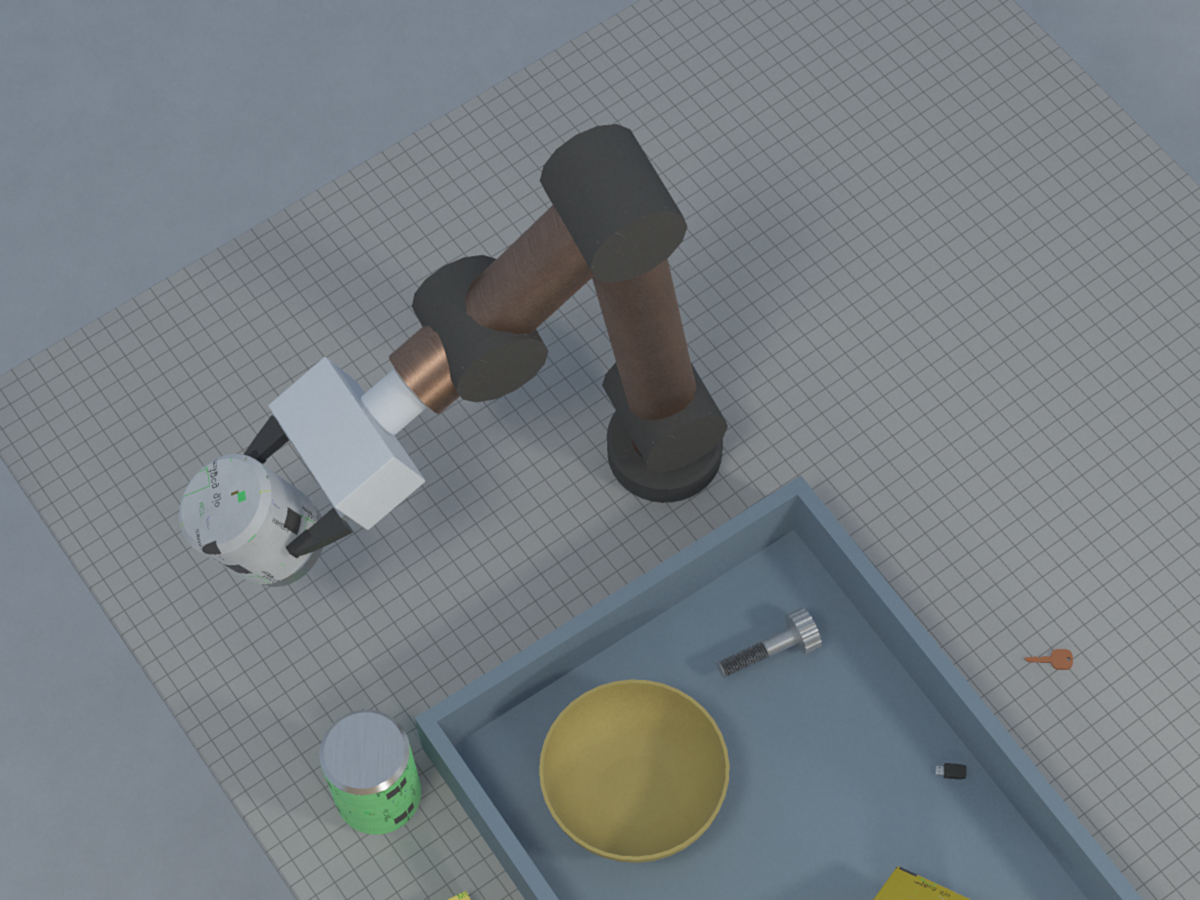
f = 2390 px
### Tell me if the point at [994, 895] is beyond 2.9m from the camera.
no

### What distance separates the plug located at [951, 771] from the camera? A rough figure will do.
Depth: 2.0m.

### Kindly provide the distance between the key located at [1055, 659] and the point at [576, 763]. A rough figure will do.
The distance is about 0.4m.

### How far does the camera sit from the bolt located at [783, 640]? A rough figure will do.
Depth: 2.1m.

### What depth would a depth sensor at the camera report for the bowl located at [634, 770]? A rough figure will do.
Roughly 2.1m from the viewpoint.

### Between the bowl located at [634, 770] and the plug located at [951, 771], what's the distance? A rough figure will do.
Around 0.3m, point to point.

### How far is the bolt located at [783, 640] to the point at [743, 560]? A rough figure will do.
Roughly 0.1m.

